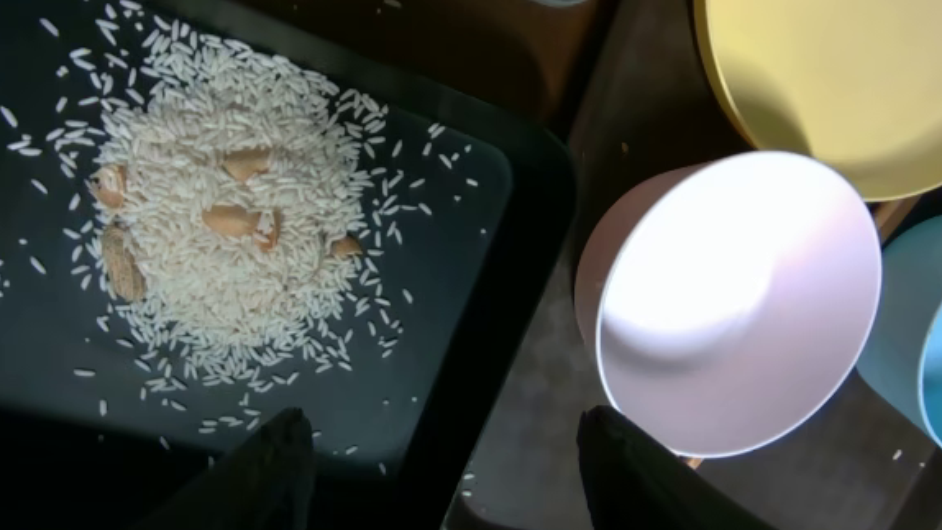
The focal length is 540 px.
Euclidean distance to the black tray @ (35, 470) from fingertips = 18.5 cm.
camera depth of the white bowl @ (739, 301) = 24.2 cm.
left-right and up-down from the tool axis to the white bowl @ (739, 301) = 13.6 cm to the right, 5.6 cm down.
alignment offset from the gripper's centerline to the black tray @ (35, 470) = 14.9 cm to the left, 8.7 cm down.
